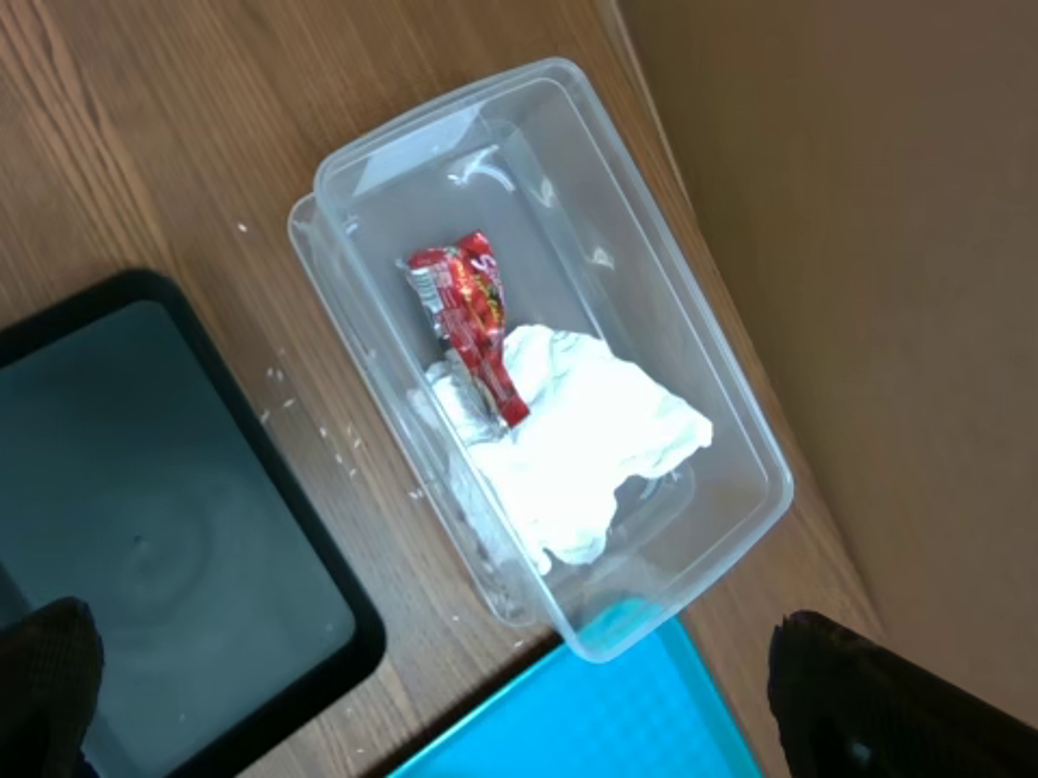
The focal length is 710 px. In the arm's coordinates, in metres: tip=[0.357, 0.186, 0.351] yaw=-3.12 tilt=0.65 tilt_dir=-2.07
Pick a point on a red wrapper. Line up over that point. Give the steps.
Red wrapper: pixel (453, 271)
Going straight down, the gripper lands at: (227, 497)
Offset right in the image ≈ 0.137 m
Offset up in the image ≈ 0.149 m
Image right, in the arm's axes = (cos(yaw), sin(yaw)) = (cos(-3.12), sin(-3.12)) = (-1.000, -0.022)
Image up, in the arm's axes = (-sin(yaw), cos(yaw)) = (0.022, -1.000)
Move = offset right × image right + offset up × image up = 0.137 × (-1.000, -0.022) + 0.149 × (0.022, -1.000) = (-0.134, -0.152) m
Target = tip + move = (0.357, 0.186) + (-0.134, -0.152) = (0.223, 0.034) m
Distance to move = √((-0.134)² + (-0.152)²) = 0.203 m
Lined up already (within 0.02 m)? 0.203 ≥ 0.02, so no
